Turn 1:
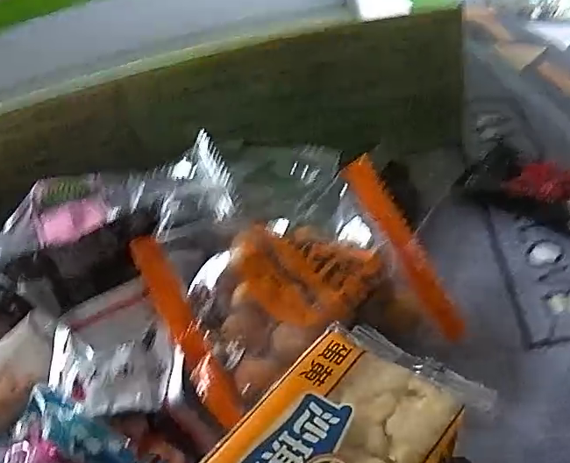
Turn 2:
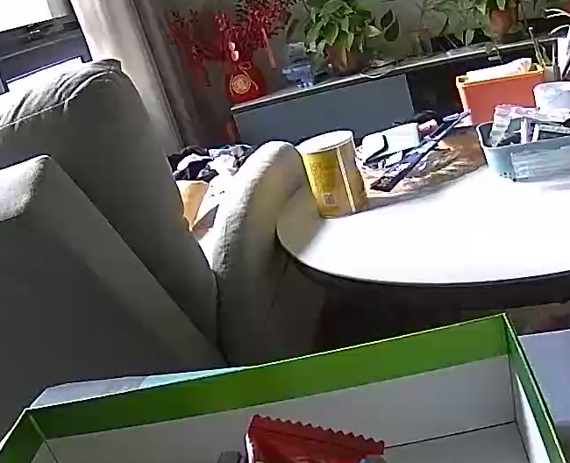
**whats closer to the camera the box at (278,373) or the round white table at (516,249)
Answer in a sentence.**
The box is closer to the camera.

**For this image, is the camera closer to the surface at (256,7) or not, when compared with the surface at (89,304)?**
No.

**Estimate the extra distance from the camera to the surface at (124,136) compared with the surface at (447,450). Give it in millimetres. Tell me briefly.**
Something like 349 mm.

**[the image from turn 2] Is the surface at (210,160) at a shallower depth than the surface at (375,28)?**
Yes.

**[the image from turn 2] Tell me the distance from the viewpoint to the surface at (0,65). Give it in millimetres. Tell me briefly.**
Depth: 1880 mm.

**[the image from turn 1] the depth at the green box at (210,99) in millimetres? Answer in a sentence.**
I'd say 258 mm.

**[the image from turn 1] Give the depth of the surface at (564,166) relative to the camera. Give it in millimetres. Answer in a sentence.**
The depth is 272 mm.

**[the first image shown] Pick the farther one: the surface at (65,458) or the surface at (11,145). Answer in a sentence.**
I think the surface at (11,145).

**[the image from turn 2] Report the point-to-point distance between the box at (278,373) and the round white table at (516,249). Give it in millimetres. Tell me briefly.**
approx 475 mm

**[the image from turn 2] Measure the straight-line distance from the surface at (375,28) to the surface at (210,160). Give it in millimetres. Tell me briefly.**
Estimated: 955 mm.

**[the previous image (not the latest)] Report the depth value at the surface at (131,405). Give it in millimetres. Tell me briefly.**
About 184 mm from the camera.

